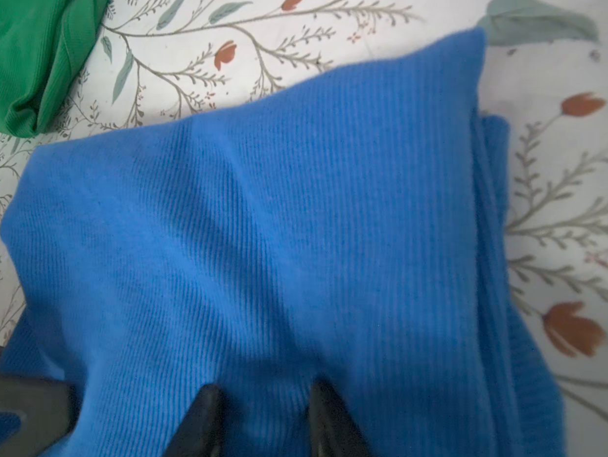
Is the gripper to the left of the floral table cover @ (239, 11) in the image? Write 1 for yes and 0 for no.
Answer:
0
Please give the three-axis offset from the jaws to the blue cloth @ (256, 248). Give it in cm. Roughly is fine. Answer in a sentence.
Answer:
The TCP reaches the blue cloth after a tool-frame translation of 0cm to the left, 3cm up and 3cm forward.
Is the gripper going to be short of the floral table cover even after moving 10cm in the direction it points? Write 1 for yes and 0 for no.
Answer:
1
